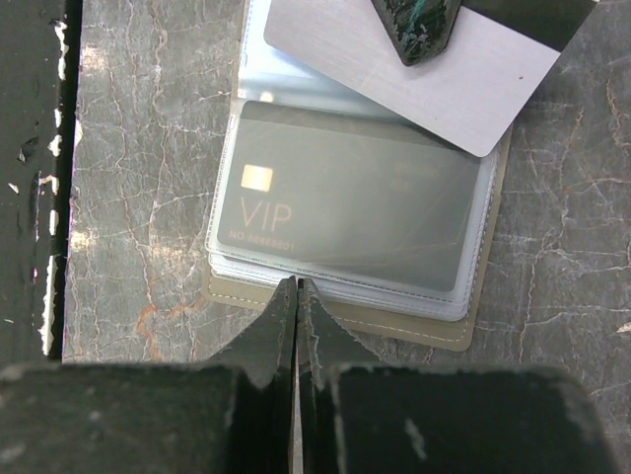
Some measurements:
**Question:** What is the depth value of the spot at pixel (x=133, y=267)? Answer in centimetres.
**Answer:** About 18 centimeters from the camera.

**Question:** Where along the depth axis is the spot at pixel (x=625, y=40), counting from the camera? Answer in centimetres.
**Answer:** Roughly 15 centimeters from the viewpoint.

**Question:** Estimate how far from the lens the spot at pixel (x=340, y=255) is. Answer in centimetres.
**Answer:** Approximately 15 centimeters.

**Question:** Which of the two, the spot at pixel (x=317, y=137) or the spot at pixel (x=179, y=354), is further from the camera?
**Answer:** The spot at pixel (x=179, y=354) is deeper.

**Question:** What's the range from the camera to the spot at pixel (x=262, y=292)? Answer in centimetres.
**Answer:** It's about 17 centimeters away.

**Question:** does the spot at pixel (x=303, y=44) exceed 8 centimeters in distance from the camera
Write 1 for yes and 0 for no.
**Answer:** 1

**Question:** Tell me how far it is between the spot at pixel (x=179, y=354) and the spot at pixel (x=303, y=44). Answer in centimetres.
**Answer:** 13 centimeters or so.

